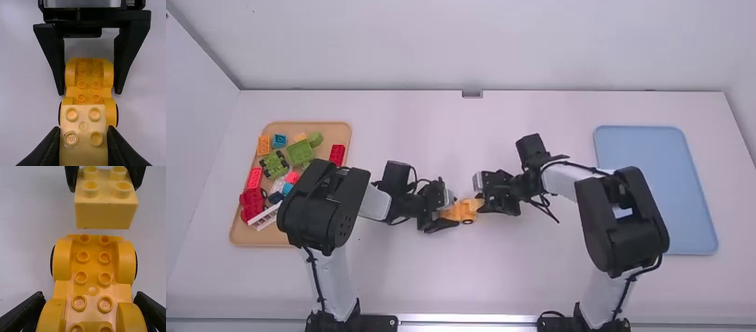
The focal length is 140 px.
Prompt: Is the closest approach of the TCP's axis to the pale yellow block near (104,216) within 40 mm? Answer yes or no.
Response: no

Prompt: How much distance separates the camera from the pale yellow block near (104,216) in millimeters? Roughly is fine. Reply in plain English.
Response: It's 73 mm away.

